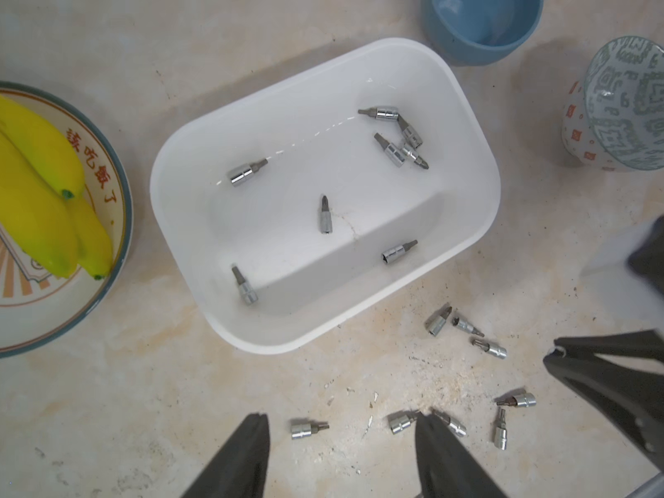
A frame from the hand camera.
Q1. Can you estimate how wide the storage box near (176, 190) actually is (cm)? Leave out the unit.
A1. 16.3

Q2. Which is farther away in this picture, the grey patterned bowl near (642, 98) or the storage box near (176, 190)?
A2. grey patterned bowl

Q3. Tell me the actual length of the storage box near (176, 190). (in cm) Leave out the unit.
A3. 24.1

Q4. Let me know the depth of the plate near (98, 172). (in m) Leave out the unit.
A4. 0.230

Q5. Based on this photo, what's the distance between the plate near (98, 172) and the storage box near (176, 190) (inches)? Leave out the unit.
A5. 3.2

